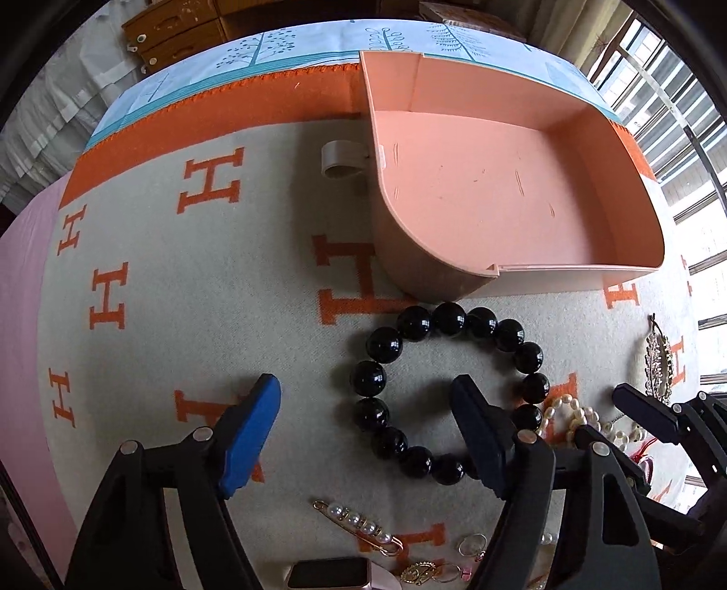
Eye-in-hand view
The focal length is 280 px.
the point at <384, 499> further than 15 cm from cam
no
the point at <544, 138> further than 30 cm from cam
no
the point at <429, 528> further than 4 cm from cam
yes
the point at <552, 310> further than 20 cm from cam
no
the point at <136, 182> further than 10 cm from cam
yes
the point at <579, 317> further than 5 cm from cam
yes
